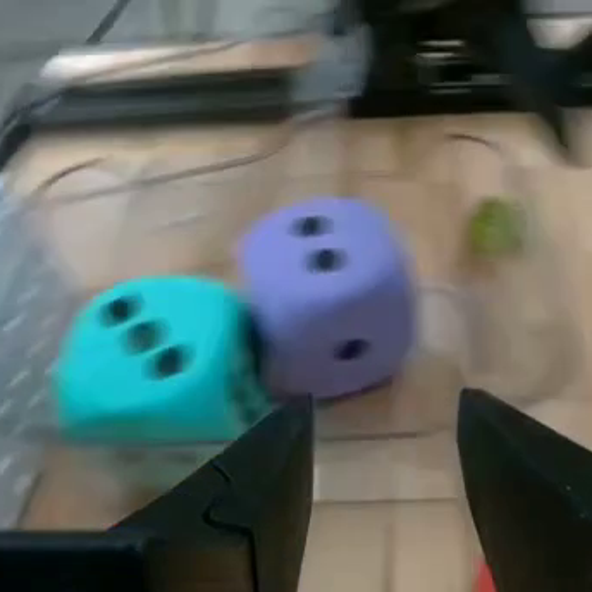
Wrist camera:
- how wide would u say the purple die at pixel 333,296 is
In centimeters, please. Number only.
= 7.9
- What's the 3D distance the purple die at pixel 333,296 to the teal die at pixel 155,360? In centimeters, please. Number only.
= 8.4
